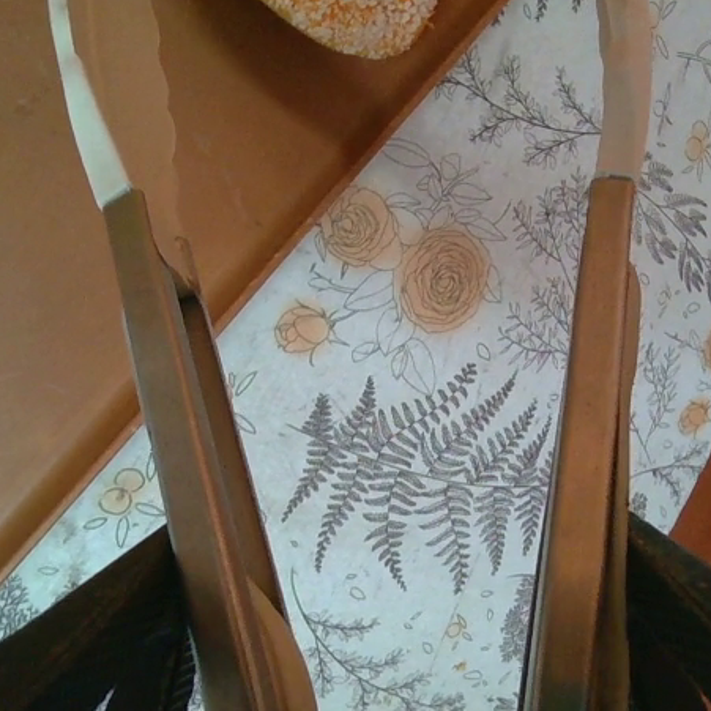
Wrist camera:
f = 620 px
Question: If the seeded oval roll seen at (364,5) stays put, which way does the brown board seen at (8,396) go to reach it, right or left?
Answer: Right

Question: Moving forward 200 millimetres, would the gripper's fingertips go farther than the brown board seen at (8,396)?
Answer: Yes

Question: Moving forward 300 millimetres, would the gripper's fingertips stop short of the seeded oval roll seen at (364,5)?
Answer: No

Question: In the image, should the brown board seen at (8,396) move up or down to reach the seeded oval roll seen at (364,5)?
Answer: Up

